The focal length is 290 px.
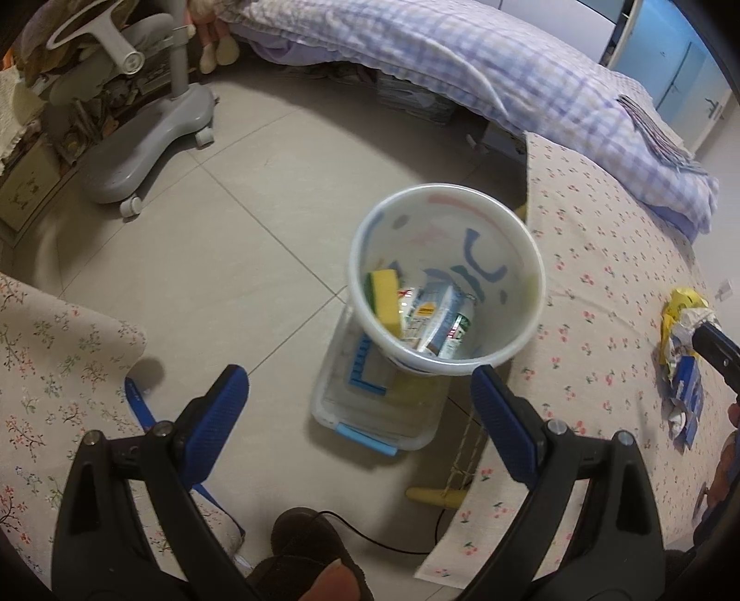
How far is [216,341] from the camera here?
497 millimetres

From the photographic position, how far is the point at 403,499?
406 mm

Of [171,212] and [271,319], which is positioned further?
[171,212]

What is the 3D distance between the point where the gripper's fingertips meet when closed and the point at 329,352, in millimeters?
266

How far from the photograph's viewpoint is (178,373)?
1.518ft

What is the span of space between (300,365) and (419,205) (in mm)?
349

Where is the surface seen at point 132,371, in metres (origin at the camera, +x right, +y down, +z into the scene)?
(-0.486, 0.171, 0.449)

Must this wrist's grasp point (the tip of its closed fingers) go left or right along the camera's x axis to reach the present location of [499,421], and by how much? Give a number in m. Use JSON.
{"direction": "right", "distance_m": 0.048}

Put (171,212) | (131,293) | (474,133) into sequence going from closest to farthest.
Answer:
(131,293), (171,212), (474,133)

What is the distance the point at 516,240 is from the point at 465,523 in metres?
0.265

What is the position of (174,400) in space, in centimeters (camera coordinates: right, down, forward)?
(-36.1, 21.3, 44.0)

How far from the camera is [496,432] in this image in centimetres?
8.2

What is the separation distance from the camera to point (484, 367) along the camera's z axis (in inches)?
4.07

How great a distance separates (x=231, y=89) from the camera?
0.892m

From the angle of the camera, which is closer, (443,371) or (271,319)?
(443,371)

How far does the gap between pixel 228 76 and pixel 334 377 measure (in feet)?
4.630

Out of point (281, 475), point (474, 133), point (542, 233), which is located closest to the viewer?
point (542, 233)

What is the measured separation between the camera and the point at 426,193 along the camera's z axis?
27.3 cm

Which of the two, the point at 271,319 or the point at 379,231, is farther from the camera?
the point at 271,319

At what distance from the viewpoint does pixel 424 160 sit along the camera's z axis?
73.8 centimetres

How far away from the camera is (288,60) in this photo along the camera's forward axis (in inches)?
29.68

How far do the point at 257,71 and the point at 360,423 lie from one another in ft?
4.690

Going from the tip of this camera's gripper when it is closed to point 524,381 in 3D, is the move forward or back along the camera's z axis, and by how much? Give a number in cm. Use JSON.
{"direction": "forward", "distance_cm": 7.1}

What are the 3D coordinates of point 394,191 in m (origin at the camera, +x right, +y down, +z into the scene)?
(0.088, -0.251, 0.678)

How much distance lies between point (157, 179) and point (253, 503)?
2.930 feet

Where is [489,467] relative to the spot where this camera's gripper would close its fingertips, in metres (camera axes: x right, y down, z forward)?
(0.105, 0.107, 0.049)

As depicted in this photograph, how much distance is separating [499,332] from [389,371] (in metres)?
0.163
